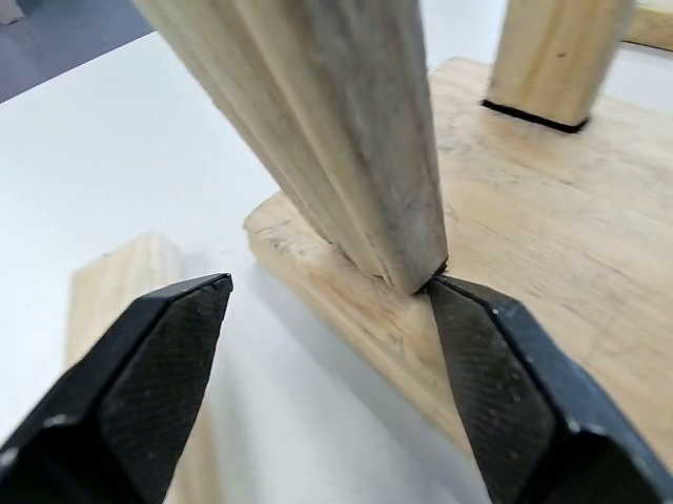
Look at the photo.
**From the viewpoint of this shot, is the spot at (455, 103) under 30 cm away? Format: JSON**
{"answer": true}

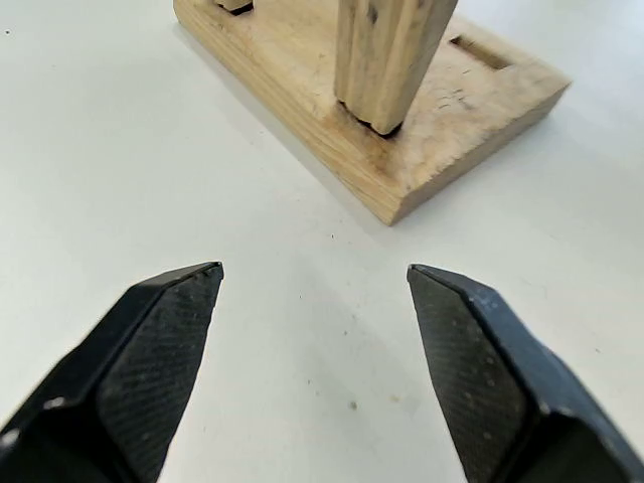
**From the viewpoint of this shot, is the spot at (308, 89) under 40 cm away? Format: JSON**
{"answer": true}

